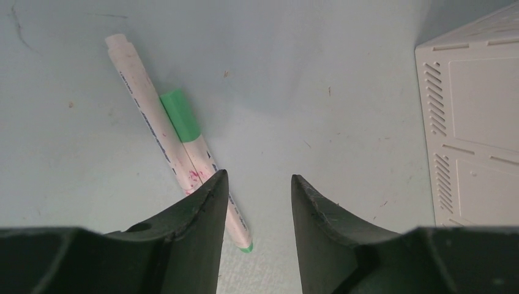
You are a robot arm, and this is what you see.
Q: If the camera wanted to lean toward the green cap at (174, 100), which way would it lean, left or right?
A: left
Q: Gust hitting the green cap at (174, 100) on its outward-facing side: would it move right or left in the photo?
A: right
